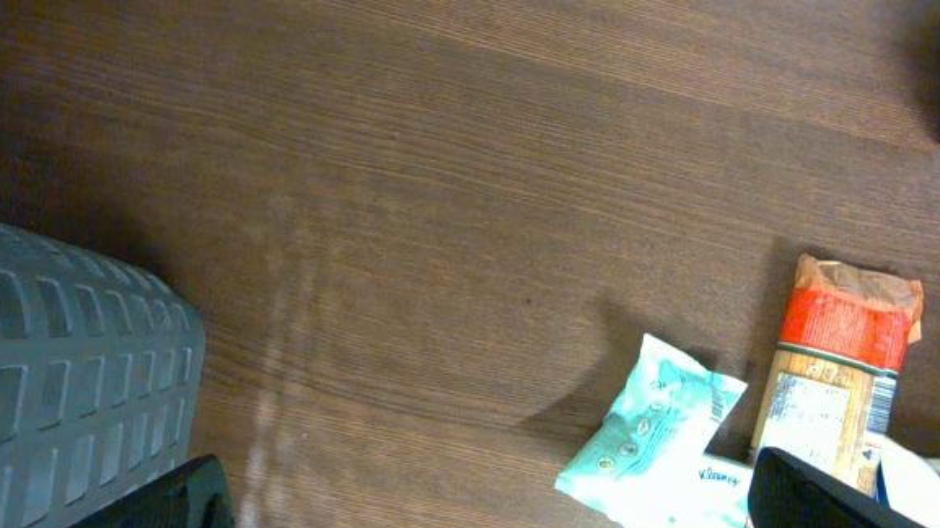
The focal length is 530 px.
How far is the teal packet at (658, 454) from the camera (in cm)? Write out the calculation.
True span ≈ 11.7 cm
Endpoints: (617, 521), (710, 371)
Span in the image = √((710 - 617)² + (521 - 371)²) = 176 px
Distance from the camera = focal length · true span / span in the image = 530 · 11.7 / 176 = 35.2 cm
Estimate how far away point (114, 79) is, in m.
0.37
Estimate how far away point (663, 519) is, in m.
0.35
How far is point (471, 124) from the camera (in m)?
0.39
